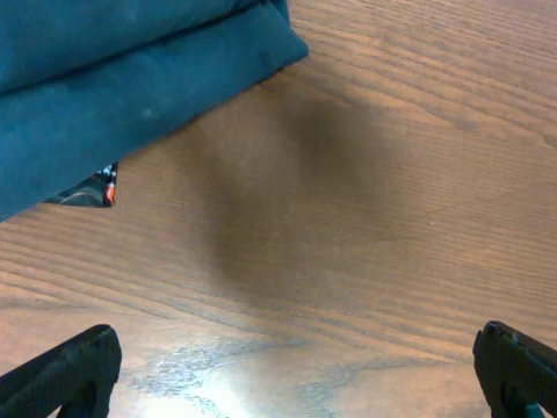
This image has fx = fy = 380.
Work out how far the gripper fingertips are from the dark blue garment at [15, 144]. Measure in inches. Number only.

7.2

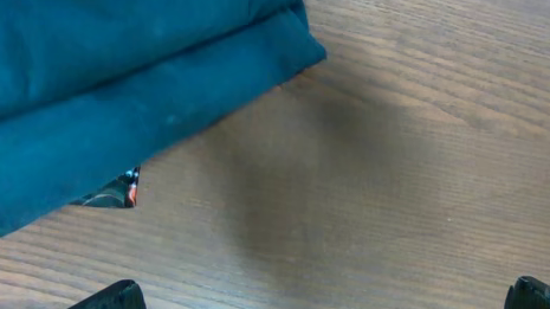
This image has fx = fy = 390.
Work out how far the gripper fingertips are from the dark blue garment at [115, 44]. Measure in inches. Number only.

7.0

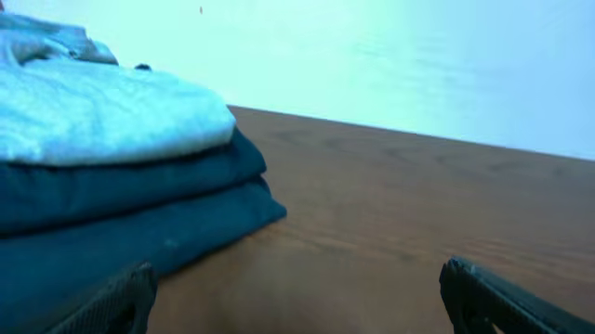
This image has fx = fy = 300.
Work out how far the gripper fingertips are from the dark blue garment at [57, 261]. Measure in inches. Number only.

7.0

